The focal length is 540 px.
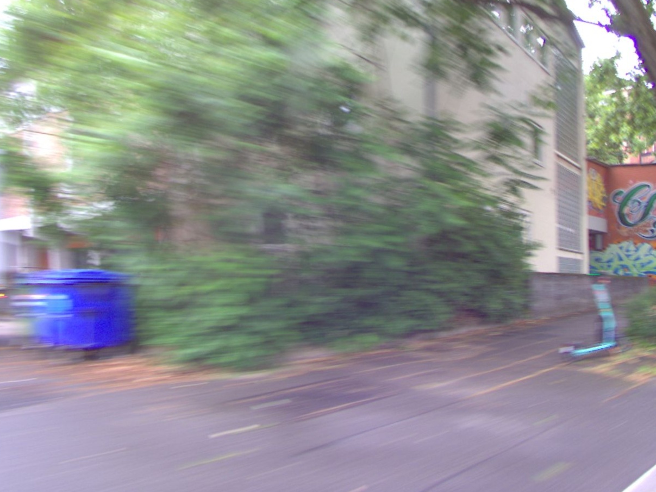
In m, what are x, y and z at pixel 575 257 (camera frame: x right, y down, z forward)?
(9.54, 0.40, 20.46)

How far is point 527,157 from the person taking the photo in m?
15.9

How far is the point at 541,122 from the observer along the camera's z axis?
17592mm

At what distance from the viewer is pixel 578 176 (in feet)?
69.0

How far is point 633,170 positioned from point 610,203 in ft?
5.19

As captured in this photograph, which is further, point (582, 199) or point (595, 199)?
point (595, 199)

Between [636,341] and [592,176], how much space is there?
15.9 metres

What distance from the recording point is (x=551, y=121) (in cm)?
1824

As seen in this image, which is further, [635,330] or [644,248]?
[644,248]

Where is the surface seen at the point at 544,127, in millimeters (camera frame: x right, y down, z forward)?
(7347, -3640, 17846)

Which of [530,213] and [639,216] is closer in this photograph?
[530,213]

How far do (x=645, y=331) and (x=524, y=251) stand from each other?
7.22 meters

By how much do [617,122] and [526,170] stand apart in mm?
13830

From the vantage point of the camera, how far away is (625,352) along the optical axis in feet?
27.2

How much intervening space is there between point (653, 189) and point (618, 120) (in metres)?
3.60

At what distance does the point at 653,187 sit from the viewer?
2377 centimetres

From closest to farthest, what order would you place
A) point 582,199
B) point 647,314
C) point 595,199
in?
point 647,314, point 582,199, point 595,199

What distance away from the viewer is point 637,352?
828 centimetres

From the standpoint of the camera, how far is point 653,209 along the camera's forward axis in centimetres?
2371

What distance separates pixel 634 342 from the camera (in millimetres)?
8920

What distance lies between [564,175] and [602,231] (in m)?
6.76

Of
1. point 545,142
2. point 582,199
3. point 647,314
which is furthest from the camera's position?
point 582,199

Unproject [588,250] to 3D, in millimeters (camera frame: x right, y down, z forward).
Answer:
(12398, 230, 25344)
